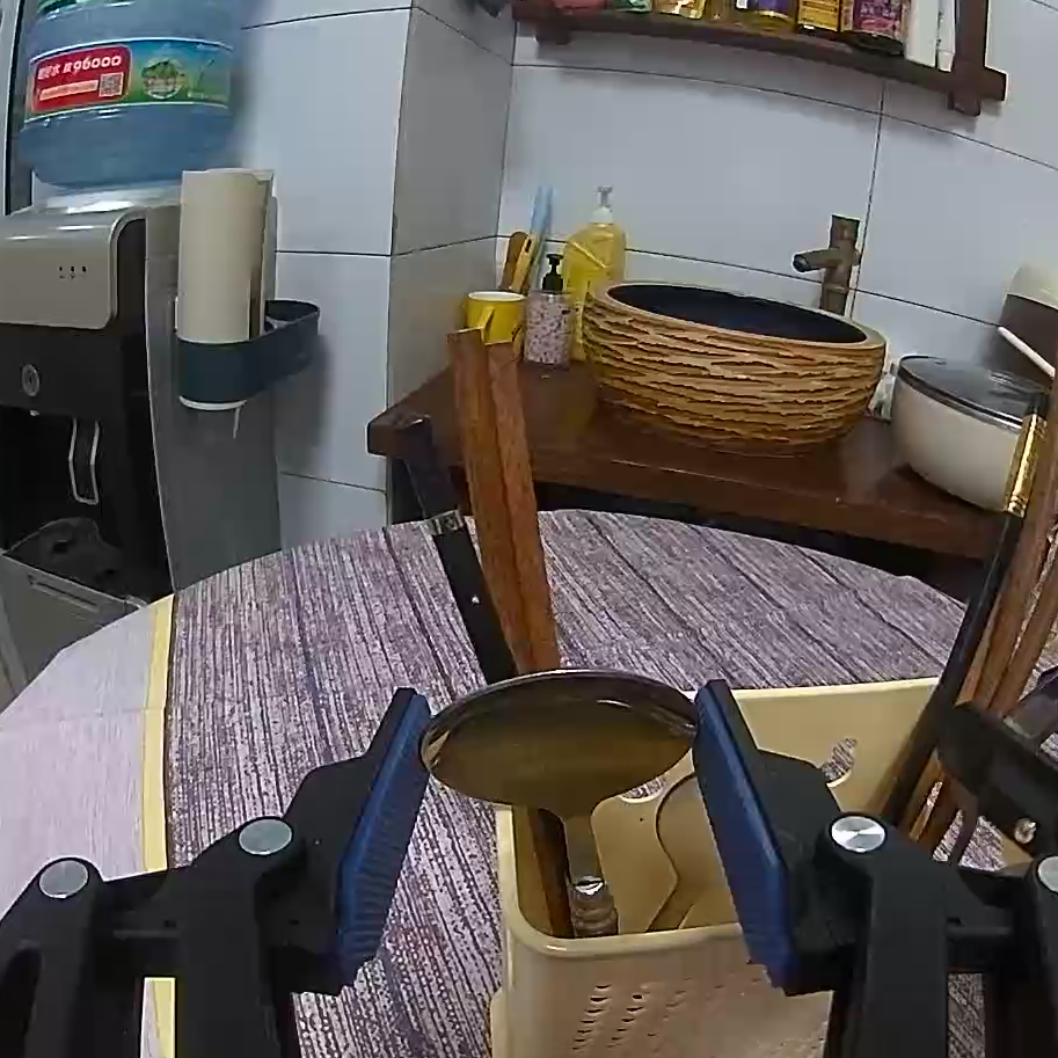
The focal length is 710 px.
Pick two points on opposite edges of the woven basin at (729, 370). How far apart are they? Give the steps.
Physical span ≈ 33.4 cm
Opposite edges: (584, 341), (868, 398)
Span in pixels = √((868 − 584)² + (398 − 341)²) = 290 px
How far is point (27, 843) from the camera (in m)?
0.234
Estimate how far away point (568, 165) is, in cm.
103.1
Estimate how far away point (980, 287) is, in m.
0.966
